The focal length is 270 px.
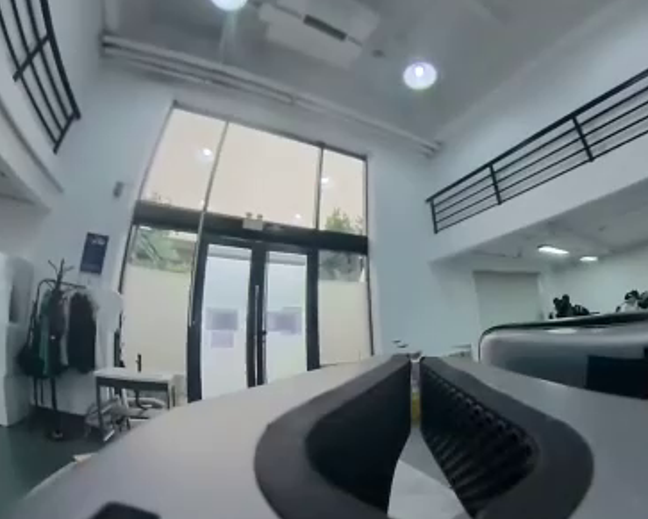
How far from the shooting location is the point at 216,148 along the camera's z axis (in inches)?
163.56

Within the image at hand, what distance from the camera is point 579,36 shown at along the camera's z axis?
6.652 feet

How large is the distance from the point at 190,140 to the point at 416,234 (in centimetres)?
416.6

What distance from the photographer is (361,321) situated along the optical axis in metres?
4.513

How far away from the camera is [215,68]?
145.25 inches

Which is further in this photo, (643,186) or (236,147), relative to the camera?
(236,147)

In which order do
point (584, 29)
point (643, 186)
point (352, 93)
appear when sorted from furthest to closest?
point (352, 93) → point (584, 29) → point (643, 186)

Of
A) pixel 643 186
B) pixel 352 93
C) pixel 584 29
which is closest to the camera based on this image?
pixel 643 186

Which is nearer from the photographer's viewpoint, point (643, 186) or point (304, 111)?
point (643, 186)

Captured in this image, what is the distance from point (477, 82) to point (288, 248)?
4629 mm

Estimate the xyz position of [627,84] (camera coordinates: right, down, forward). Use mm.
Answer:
(3556, -2147, 1451)

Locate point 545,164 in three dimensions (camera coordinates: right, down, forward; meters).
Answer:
(3.049, -1.315, 2.759)

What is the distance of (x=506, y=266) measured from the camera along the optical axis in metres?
5.117

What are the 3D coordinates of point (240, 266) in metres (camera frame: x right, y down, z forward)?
(-1.210, 0.112, 4.066)

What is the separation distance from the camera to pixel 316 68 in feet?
13.962

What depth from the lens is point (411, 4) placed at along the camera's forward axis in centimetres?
286.8

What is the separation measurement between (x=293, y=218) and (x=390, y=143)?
260.1cm

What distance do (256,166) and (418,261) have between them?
3.235 metres

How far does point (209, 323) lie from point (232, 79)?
3647mm

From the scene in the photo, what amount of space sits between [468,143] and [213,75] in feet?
15.234

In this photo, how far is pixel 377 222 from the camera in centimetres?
462.7

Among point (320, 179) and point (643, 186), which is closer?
point (643, 186)

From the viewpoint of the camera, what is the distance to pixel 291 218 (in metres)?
4.413
